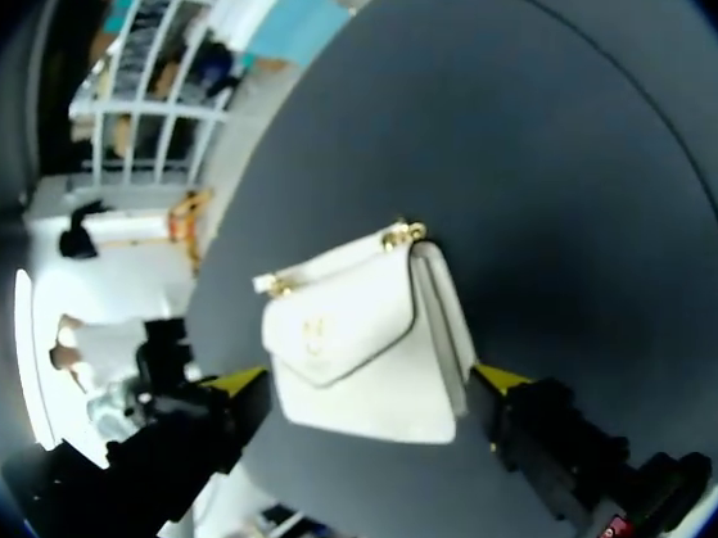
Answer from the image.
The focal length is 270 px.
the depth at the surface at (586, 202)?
124 mm
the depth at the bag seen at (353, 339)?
183 mm
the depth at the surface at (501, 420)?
70 mm
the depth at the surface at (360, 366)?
181 mm
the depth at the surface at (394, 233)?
202 mm
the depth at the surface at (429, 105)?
191 mm
